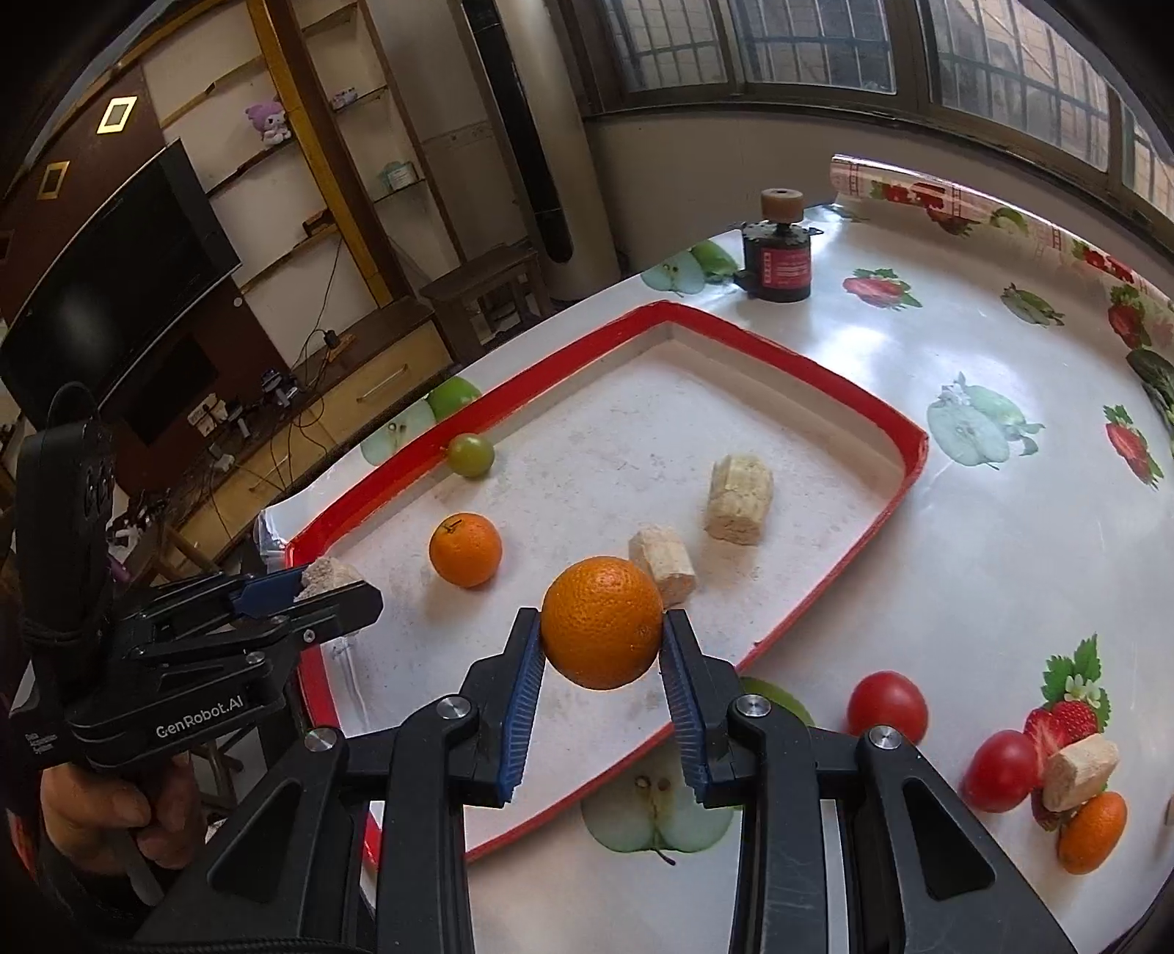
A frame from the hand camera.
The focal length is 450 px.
### Would a gripper moving from the round orange seen at 601,610 to the red label seen at 784,266 need to go rightward in the frame?
yes

### Should I tell a person facing the camera to turn to their left from the round orange seen at 601,610 to find the red label seen at 784,266?
yes

### Is it correct to say that the round orange seen at 601,610 sits nearer to the camera than the pale cut block seen at 739,485?
yes

### In a depth map coloured red for near and blue for far, would the round orange seen at 601,610 be bluer than the pale cut block seen at 739,485?
no

